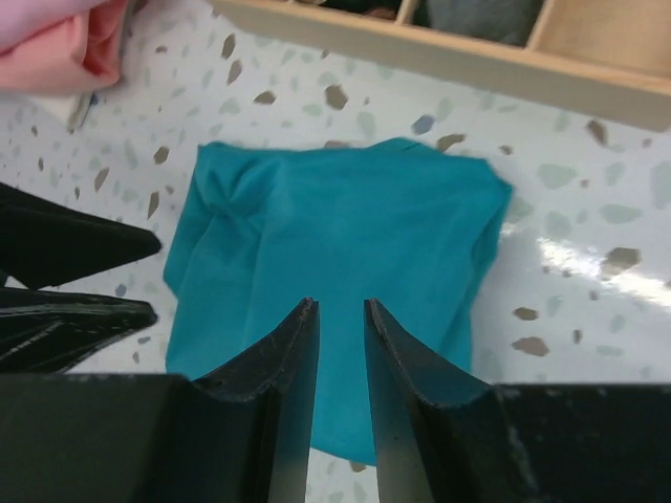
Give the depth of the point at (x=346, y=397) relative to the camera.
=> Around 10.2in
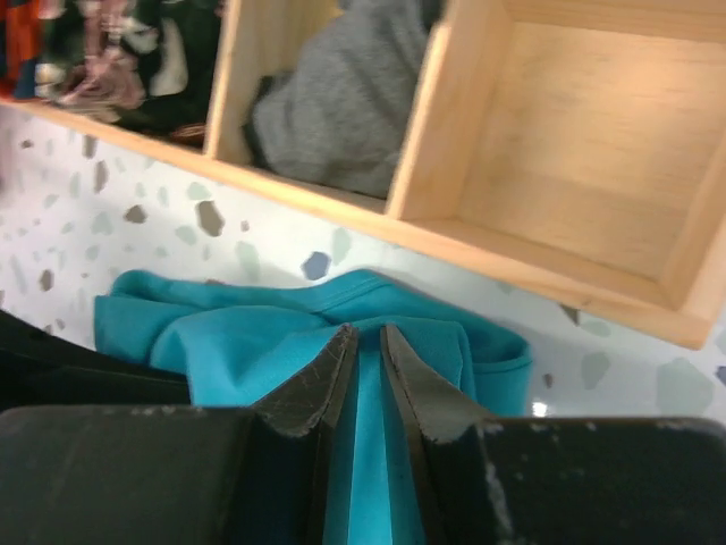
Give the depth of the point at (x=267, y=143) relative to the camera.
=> Around 6.1in
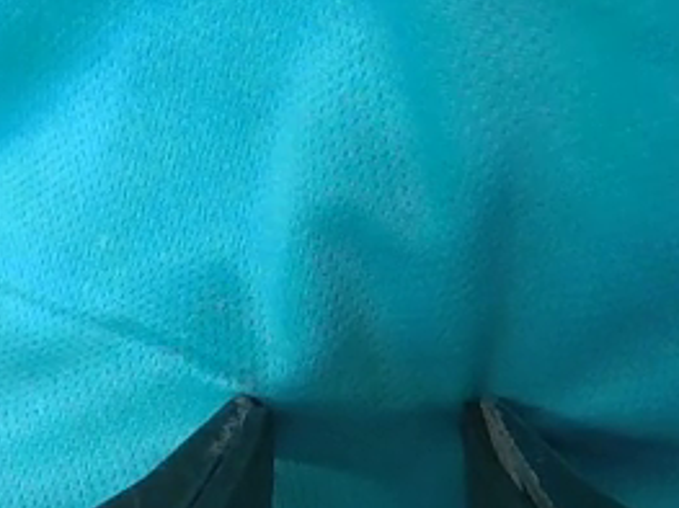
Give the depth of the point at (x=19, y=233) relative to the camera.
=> Around 6.2in
